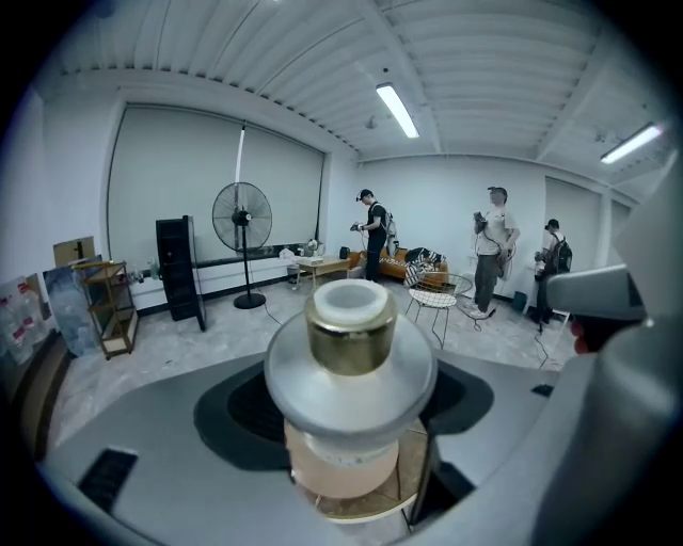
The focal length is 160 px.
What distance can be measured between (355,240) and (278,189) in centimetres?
209.0

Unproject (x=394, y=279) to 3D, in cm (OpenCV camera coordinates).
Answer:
(102.2, 14.9, 318.4)

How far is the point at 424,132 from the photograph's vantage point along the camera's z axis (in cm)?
213.8

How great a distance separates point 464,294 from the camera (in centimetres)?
245.1

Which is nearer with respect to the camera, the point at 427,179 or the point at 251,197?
the point at 251,197

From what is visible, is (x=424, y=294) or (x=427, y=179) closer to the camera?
(x=424, y=294)

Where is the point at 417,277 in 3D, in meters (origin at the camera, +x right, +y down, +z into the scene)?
(1.269, 0.089, 2.629)

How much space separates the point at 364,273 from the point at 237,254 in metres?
2.174

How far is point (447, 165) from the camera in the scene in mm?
2481

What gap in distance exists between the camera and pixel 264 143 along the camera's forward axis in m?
1.957

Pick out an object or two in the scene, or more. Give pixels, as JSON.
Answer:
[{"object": "container", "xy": [349, 363]}]

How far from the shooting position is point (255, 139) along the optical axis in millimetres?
1830

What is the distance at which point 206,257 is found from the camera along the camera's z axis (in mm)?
1774

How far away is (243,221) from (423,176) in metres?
3.292

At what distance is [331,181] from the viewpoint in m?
2.993

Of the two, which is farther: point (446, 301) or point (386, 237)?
point (386, 237)

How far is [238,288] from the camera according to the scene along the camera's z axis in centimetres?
204.4

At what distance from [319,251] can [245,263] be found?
1.622m
